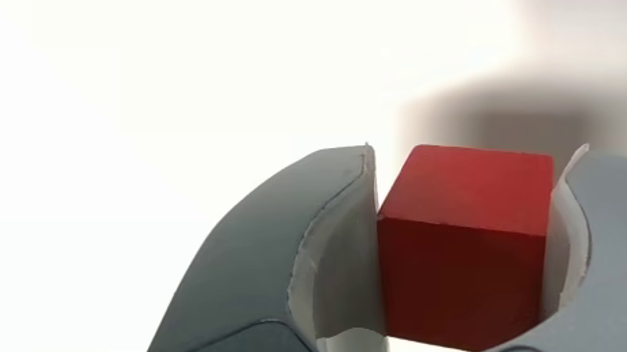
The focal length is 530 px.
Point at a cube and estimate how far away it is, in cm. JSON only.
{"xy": [468, 249], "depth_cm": 11.3}
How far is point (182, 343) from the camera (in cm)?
7.3
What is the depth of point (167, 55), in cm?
23.2
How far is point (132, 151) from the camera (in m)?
0.263
